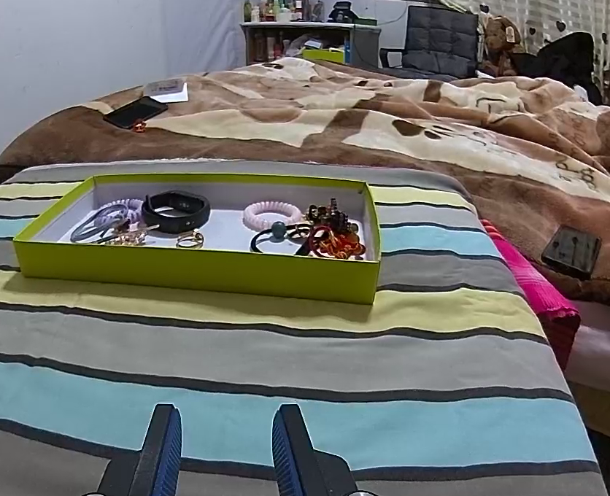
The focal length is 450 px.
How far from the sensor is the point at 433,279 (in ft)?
1.077

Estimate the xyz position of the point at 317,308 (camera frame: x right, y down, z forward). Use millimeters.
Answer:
(8, 39, 295)

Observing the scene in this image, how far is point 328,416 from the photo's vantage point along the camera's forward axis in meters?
0.216

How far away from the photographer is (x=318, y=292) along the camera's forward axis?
0.299 meters

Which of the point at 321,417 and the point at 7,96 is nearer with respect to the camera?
the point at 321,417

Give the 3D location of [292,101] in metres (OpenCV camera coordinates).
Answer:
(-0.023, -0.381, 1.130)

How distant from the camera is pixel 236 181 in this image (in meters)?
0.425

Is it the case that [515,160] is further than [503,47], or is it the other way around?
[503,47]

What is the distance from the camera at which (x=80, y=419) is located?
19.8cm

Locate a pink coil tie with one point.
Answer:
[271, 215]

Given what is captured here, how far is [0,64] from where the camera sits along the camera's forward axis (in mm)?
1310

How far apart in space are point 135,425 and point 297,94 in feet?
3.647

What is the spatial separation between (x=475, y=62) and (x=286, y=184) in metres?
2.310

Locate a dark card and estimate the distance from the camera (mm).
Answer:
(571, 249), 567 mm

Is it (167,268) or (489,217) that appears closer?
(167,268)

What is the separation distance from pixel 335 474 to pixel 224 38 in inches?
107.46

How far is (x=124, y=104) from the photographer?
1017mm

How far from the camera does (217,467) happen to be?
0.601 feet

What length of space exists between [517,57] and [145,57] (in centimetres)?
191.3

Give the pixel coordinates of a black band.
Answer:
(176, 211)

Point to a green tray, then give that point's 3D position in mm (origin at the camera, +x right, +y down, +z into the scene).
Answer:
(198,275), at (-72, 18, 299)
